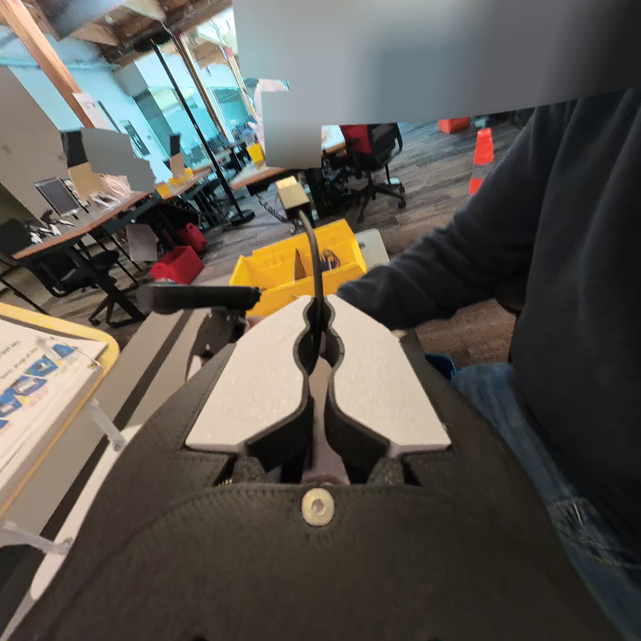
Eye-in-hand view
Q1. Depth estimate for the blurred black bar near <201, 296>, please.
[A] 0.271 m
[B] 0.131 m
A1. A

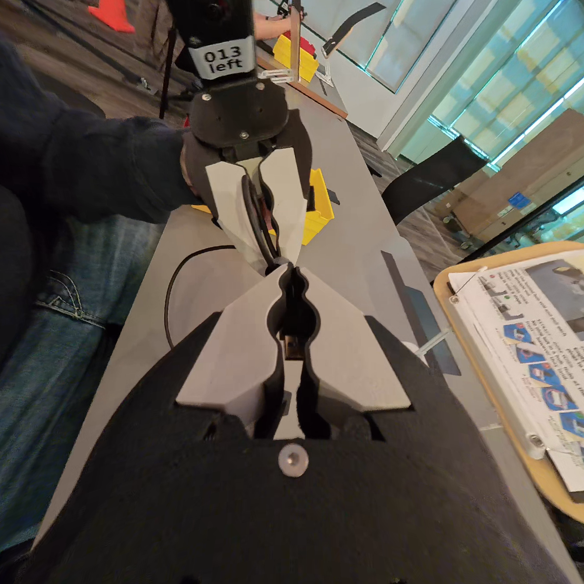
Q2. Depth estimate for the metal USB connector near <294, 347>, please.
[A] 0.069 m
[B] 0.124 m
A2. B

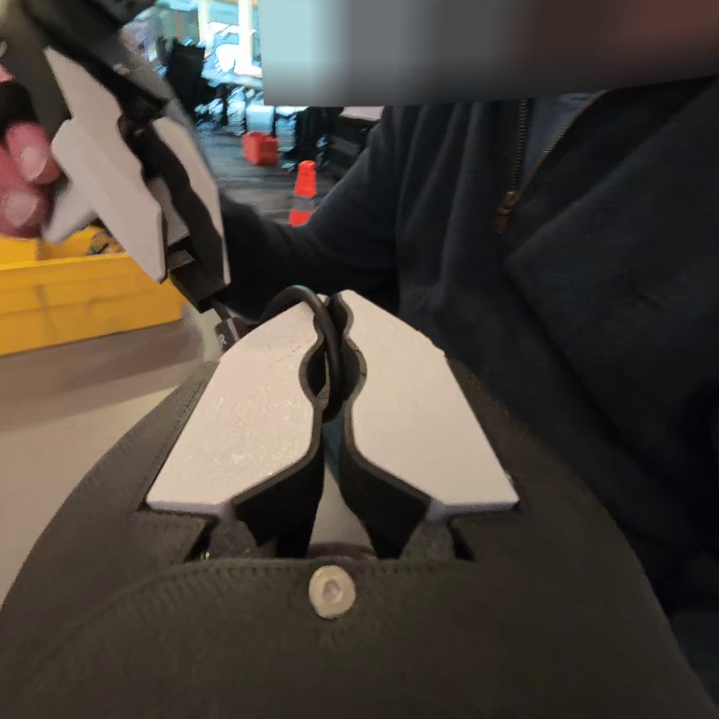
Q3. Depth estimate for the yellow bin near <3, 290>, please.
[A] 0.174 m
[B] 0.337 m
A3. B

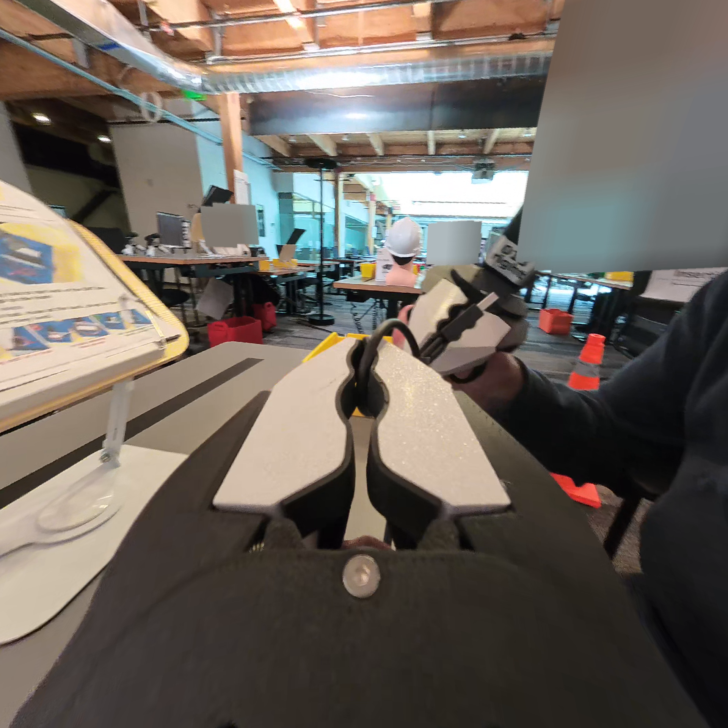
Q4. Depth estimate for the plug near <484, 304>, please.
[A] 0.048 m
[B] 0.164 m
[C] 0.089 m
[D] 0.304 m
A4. B

